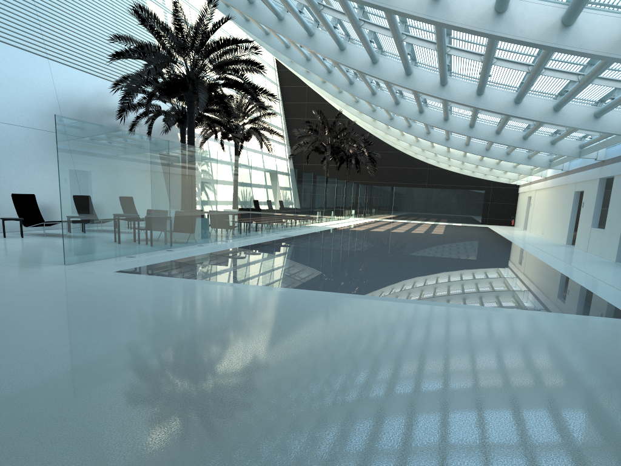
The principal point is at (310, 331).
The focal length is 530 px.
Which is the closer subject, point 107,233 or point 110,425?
point 110,425

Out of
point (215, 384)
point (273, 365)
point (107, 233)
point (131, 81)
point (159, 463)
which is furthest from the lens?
point (131, 81)

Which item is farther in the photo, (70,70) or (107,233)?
(70,70)

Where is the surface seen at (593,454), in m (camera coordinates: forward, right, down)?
(3.27, 1.75, 0.76)

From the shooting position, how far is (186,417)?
11.5ft

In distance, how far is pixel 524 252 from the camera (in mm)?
18439

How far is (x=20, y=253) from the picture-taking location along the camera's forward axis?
1121 centimetres

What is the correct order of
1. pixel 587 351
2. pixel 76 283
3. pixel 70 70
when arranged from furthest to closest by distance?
pixel 70 70
pixel 76 283
pixel 587 351

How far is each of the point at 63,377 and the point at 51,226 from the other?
51.2 ft

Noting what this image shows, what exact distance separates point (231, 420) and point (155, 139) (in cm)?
1070

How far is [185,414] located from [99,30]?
23152 millimetres

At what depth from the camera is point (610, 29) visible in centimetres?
745

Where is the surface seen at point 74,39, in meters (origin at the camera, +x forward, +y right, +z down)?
(19.80, -8.85, -10.92)

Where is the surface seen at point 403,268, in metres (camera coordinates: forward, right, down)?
(12.35, 2.17, -1.47)

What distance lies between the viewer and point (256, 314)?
662cm

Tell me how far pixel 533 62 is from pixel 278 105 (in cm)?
3600

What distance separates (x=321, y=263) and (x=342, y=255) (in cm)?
201

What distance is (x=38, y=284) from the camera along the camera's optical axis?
7909 millimetres

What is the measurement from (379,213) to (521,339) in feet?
128

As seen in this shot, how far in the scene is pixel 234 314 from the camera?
656 centimetres

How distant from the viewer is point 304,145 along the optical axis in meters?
32.5

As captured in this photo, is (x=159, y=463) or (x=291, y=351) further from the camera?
(x=291, y=351)

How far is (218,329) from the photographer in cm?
580
